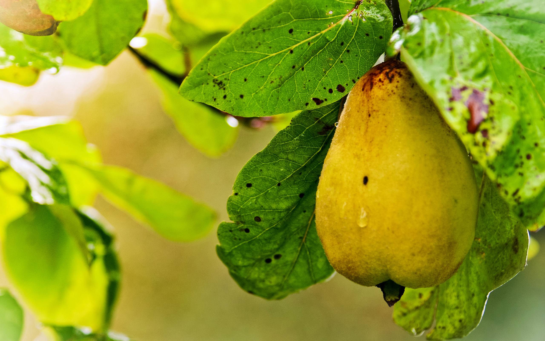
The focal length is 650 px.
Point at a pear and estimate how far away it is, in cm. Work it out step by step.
Position in the image: (395, 186)
Edge pixels: (386, 61), (402, 286)
Size in pixels = √((402 − 386)² + (286 − 61)²) = 226 px
True size ≈ 9.2 cm
Depth = focal length × true size / size in pixels = 650 × 9.2 / 226 = 26.5 cm
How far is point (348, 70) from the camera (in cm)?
28.1
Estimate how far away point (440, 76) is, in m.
0.234
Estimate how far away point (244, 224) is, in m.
0.345
